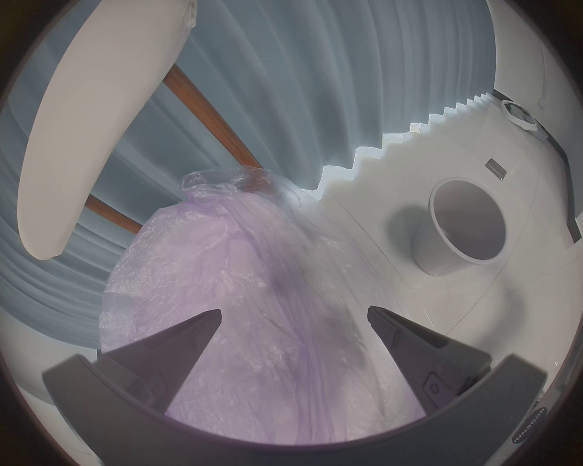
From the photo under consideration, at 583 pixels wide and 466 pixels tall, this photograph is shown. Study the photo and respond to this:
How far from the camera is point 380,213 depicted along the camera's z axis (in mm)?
543

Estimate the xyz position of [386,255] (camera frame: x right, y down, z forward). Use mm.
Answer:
(318, 71, 477)

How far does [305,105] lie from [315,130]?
10.8 centimetres

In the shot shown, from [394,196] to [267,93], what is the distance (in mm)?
564

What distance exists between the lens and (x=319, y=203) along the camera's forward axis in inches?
25.99

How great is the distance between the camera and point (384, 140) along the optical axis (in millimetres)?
666

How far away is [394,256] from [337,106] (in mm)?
520

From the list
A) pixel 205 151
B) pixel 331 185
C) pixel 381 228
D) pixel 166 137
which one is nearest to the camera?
pixel 166 137

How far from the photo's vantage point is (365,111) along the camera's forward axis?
49.4cm

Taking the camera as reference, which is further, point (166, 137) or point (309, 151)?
point (309, 151)

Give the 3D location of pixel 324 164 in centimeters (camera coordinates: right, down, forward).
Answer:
(15.0, -31.9, 67.6)

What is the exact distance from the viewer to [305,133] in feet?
1.531

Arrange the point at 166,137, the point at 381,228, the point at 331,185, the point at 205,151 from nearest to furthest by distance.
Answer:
the point at 166,137 < the point at 205,151 < the point at 381,228 < the point at 331,185

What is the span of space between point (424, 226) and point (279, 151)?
1.659 feet

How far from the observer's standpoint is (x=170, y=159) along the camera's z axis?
1.119 feet

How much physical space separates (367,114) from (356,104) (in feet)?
0.214

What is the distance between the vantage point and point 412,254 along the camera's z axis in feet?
1.451

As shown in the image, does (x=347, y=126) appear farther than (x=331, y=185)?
No

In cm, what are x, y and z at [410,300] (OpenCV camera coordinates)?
(36.7, 20.5, 38.6)

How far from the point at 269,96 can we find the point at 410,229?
60.9cm

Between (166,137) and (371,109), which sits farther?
(371,109)

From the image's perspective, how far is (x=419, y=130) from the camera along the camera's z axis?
2.024ft

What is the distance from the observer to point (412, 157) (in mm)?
576
